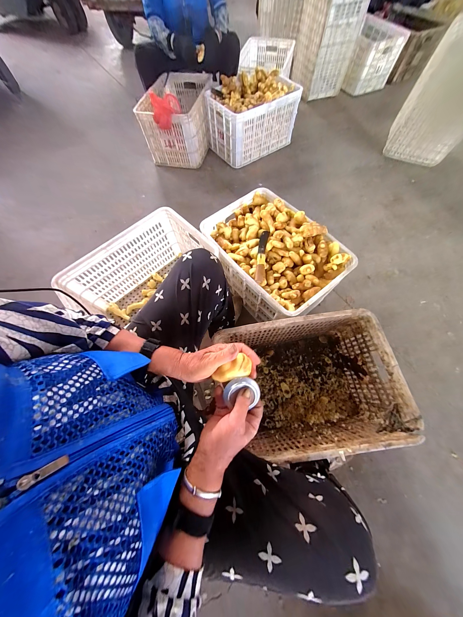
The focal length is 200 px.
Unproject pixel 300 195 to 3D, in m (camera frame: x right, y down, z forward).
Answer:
(0.415, -0.683, 1.186)

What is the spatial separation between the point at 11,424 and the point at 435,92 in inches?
81.53

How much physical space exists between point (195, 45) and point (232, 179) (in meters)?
0.745

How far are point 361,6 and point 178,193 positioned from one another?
173.6 centimetres

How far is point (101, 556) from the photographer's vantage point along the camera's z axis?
17.1cm

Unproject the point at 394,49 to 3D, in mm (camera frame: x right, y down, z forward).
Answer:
(1268, -2009, 1522)

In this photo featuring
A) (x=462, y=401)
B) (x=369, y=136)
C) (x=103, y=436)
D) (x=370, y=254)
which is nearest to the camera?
(x=103, y=436)

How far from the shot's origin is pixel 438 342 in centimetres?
86.9

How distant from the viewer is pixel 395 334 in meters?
0.891

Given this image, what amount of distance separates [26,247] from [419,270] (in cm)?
221.0

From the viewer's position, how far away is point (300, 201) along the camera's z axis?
3.854 feet

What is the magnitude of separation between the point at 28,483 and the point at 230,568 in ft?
1.074

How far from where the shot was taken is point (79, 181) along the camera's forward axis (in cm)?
135.1

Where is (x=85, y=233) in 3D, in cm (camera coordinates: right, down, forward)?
(-87.4, -44.8, 117.3)

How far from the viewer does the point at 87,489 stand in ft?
0.606

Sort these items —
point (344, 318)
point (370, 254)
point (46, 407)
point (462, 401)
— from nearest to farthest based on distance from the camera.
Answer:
point (46, 407) → point (344, 318) → point (462, 401) → point (370, 254)

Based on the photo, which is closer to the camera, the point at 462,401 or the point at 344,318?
the point at 344,318

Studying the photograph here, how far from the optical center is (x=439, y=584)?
0.568 meters

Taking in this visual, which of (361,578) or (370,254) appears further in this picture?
(370,254)

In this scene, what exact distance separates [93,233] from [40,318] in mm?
1150

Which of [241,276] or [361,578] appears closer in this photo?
[361,578]

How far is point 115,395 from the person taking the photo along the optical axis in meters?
0.253

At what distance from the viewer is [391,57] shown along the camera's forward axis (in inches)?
61.50
